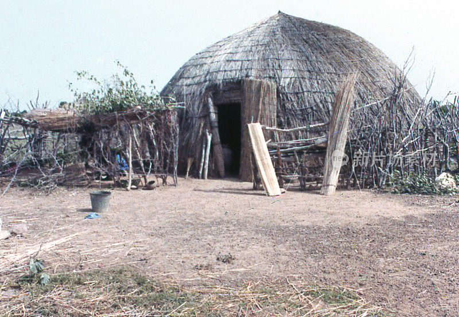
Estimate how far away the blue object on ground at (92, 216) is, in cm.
555.9
